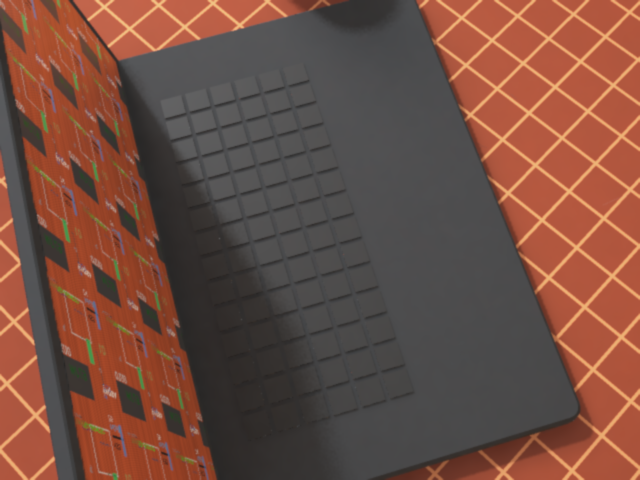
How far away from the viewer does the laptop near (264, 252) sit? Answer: Close to 63.4 cm.
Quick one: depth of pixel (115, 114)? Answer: Pixel (115, 114) sits about 63.3 cm away.
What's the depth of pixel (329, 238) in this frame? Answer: Around 63.7 cm.
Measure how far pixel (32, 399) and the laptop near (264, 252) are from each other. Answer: Somewhere around 18.4 cm.
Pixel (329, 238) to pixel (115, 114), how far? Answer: They're about 17.1 cm apart.
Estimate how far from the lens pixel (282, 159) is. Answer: Estimated at 66.2 cm.
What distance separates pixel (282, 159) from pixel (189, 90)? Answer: I get 9.3 cm.
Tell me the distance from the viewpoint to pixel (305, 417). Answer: Close to 58.9 cm.
